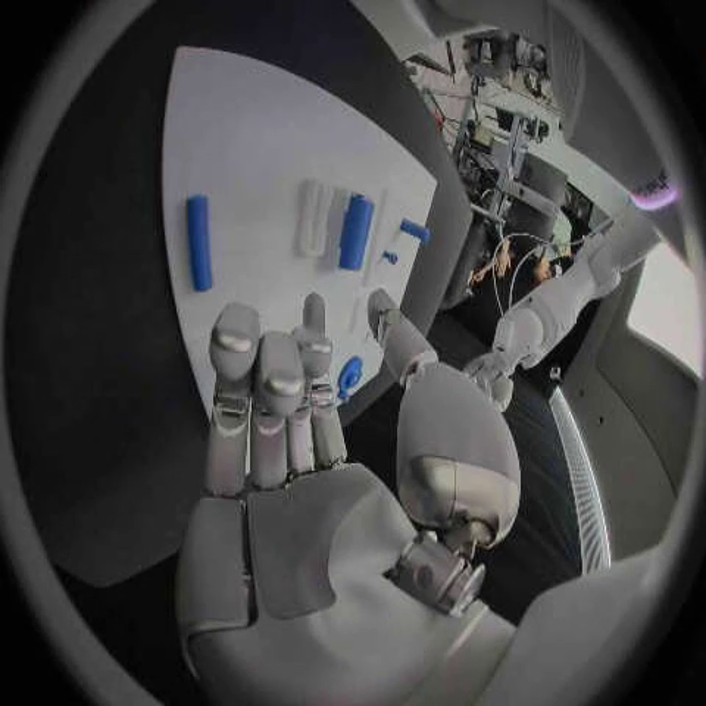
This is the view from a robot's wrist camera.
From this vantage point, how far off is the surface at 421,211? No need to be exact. 30 centimeters.
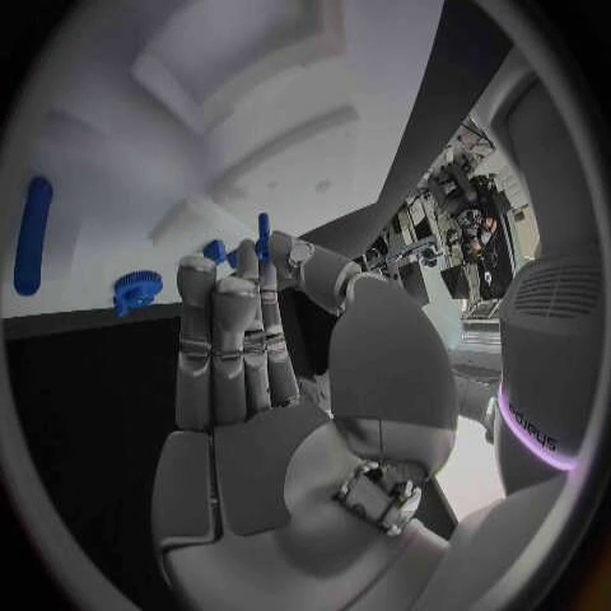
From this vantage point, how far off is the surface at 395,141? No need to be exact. 12 centimeters.
